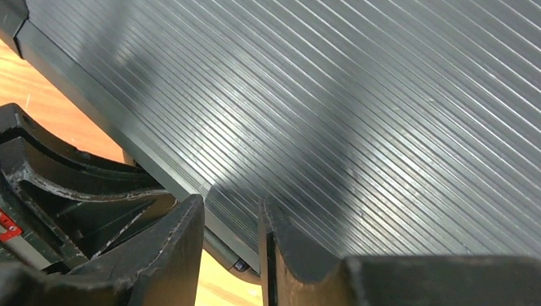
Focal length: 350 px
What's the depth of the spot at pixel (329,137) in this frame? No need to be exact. 149mm
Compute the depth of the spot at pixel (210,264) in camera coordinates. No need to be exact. 267mm
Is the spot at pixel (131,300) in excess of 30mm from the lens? yes
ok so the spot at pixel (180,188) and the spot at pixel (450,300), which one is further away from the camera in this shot the spot at pixel (180,188)
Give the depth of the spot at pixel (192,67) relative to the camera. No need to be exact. 160mm
